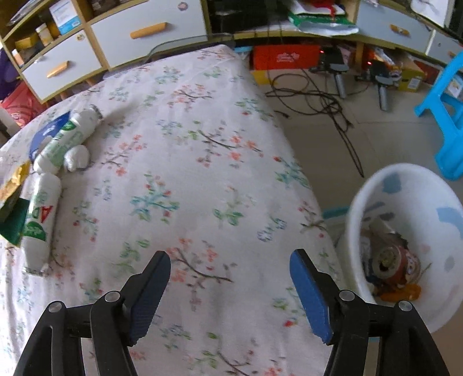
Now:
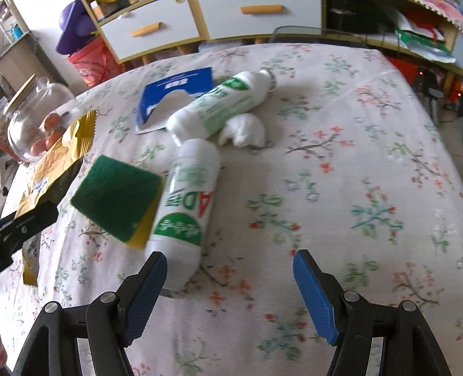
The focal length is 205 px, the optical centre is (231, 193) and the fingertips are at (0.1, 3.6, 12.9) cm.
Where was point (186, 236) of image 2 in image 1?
[35, 235]
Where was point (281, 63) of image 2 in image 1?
[122, 90]
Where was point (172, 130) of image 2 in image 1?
[36, 170]
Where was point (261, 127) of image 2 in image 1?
[86, 152]
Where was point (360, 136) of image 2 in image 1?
[155, 137]
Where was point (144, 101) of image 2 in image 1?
[30, 149]
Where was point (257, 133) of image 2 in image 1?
[80, 159]
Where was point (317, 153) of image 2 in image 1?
[116, 162]
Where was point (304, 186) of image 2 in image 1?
[104, 189]
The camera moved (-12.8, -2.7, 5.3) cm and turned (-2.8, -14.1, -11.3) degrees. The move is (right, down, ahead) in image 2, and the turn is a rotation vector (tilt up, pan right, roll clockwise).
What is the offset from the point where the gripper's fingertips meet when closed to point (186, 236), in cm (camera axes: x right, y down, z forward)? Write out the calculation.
In image 1: (35, 235)
Lens distortion: too large to triangulate
Depth ≈ 11.1 cm
Right of the camera = (x − centre x) × depth / focal length = (186 − 231) × 11.1 / 205 = -2.4 cm
Down from the camera = (y − centre y) × depth / focal length = (236 − 193) × 11.1 / 205 = 2.3 cm
From the fingertips = (right, down, depth) − fingertips = (-2.4, 2.3, 11.1) − (0.1, 3.6, 12.9) = (-2.5, -1.3, -1.8) cm
Between the fingers? maybe
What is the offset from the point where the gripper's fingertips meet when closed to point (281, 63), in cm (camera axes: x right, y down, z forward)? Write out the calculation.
In image 1: (122, 90)
Lens distortion: too large to triangulate
Depth ≈ 21.3 cm
Right of the camera ≈ 6.3 cm
Down from the camera ≈ -16.3 cm
From the fingertips = (right, down, depth) − fingertips = (6.3, -16.3, 21.3) − (0.1, 3.6, 12.9) = (6.2, -19.9, 8.4) cm
Between the fingers? no
